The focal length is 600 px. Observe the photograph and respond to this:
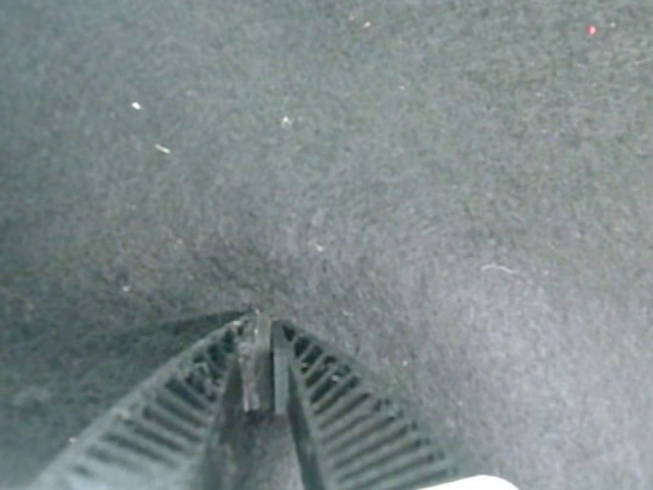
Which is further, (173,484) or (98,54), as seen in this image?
(98,54)

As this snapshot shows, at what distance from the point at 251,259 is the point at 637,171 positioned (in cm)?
10.6

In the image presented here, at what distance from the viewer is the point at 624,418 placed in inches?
6.50

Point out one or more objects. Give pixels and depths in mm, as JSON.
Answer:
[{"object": "bare black tabletop", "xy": [475, 118], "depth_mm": 160}]

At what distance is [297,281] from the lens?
15.3 centimetres

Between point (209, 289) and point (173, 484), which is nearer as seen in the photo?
point (173, 484)

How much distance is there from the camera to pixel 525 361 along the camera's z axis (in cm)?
16.1

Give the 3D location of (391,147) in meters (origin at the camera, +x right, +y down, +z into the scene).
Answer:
(0.017, -0.026, 0.157)

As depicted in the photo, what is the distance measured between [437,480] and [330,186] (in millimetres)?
86

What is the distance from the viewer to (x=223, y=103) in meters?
0.149

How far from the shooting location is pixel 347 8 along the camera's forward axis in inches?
6.02

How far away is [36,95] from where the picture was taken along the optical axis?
14.1 centimetres

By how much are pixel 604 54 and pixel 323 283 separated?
0.318 feet

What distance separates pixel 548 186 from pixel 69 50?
5.00 inches

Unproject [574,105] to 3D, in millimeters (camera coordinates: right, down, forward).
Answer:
(66, -37, 163)

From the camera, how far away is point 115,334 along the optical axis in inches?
5.08

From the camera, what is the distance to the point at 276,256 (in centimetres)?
15.2
